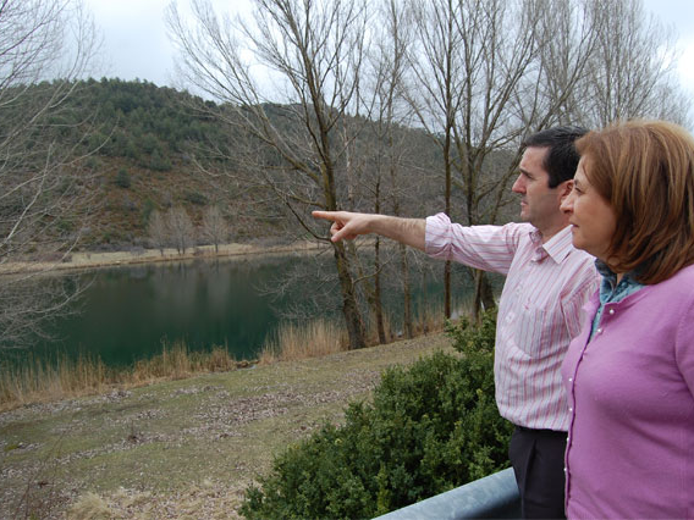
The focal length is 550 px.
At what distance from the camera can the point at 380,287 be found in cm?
1658

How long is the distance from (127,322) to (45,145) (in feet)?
53.3

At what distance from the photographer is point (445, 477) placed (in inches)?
101

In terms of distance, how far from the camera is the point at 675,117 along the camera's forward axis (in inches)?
664

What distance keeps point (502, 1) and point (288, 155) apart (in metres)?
6.01

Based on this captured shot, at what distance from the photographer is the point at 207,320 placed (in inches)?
920

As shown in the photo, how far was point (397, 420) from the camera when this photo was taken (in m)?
2.76

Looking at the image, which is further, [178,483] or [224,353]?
[224,353]

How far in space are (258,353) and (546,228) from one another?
14.8m

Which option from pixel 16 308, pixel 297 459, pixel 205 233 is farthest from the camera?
pixel 205 233

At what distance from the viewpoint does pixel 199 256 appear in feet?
175

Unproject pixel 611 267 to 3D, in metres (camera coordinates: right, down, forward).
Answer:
(0.63, 0.02, 1.30)

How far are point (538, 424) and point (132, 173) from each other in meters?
80.7

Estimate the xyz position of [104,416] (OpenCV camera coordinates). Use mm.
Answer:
(-3848, 2492, 8803)

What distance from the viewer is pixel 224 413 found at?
8444 millimetres

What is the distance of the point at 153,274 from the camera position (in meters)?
42.9

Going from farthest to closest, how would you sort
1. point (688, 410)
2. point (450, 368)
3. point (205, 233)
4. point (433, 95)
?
point (205, 233) > point (433, 95) > point (450, 368) > point (688, 410)

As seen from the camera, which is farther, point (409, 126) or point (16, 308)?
point (409, 126)

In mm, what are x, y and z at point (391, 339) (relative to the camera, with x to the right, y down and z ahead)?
(1349, 2418, 16622)

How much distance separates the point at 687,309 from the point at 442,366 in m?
2.53

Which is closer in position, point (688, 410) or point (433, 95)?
point (688, 410)

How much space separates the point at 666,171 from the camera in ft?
3.82

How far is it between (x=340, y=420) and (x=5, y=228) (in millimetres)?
5464
